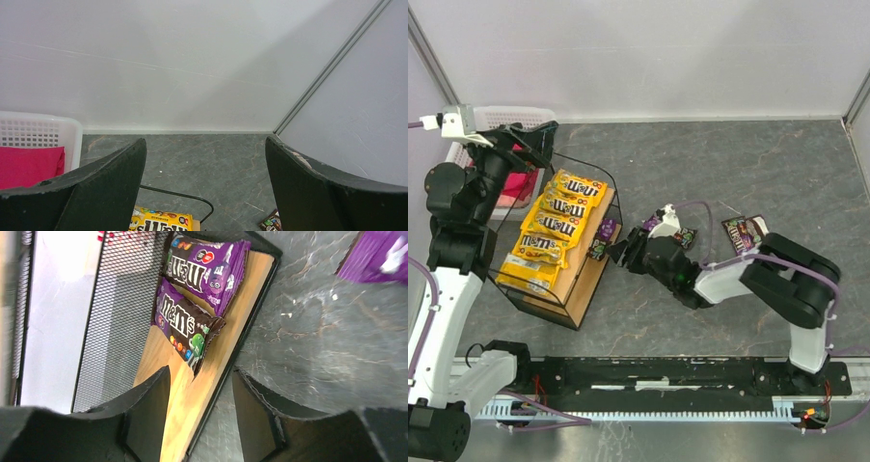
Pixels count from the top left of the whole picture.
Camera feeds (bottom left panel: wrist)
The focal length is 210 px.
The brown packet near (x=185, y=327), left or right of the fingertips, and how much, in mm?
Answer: Left: 15mm.
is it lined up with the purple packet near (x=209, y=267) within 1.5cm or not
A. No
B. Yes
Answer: A
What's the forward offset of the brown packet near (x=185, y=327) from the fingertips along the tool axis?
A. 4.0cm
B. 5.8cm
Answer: B
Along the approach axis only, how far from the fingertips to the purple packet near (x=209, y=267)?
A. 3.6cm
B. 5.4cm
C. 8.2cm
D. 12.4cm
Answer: C
